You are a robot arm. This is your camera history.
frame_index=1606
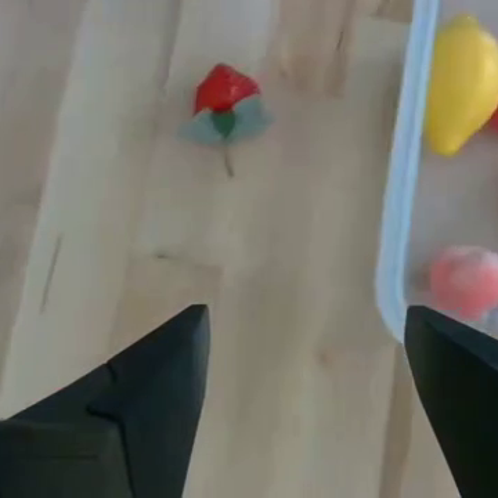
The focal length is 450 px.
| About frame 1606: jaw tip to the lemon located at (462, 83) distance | 14.3 cm |
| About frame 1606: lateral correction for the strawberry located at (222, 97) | 3.5 cm left |
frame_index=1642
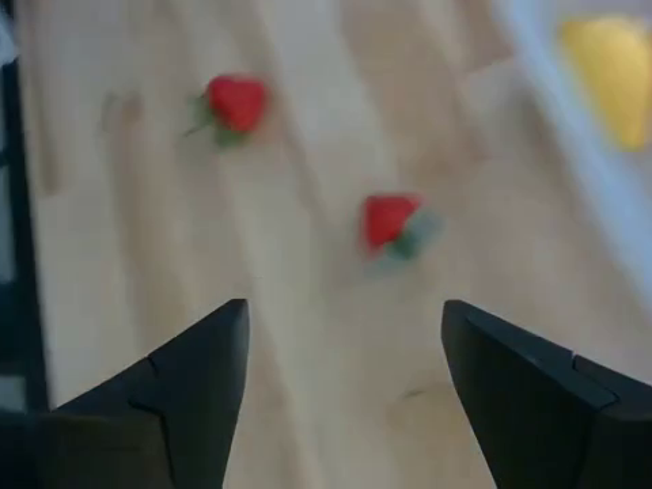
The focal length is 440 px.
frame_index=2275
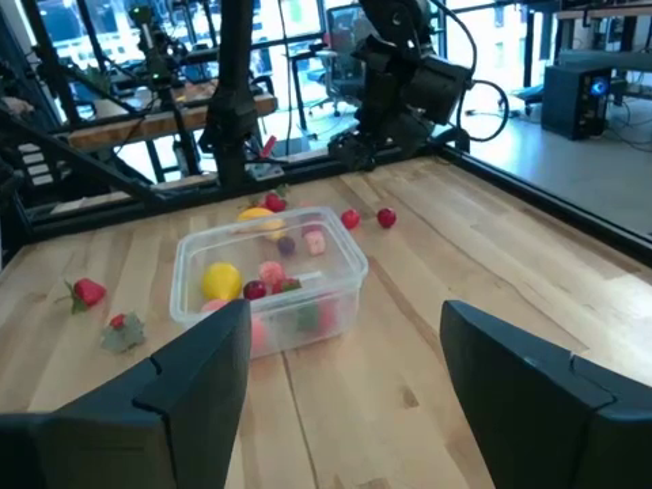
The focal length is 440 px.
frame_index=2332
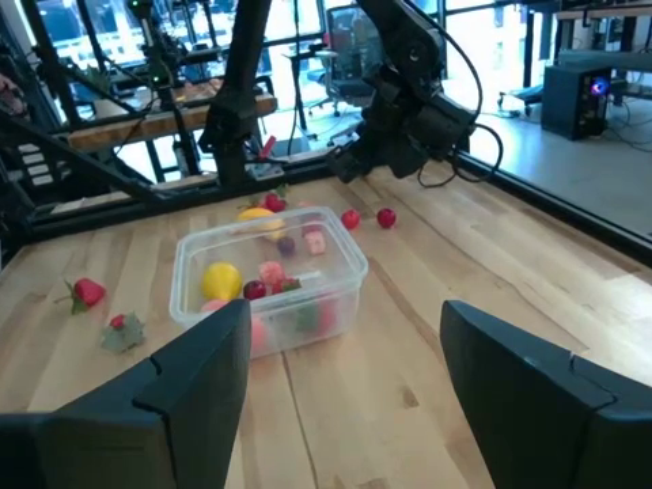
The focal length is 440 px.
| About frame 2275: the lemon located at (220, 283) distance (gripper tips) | 34.6 cm |
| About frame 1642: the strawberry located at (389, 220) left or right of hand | Right |
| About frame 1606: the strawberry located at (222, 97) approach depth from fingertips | 11.2 cm |
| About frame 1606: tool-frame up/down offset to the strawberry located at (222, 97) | 4.9 cm up |
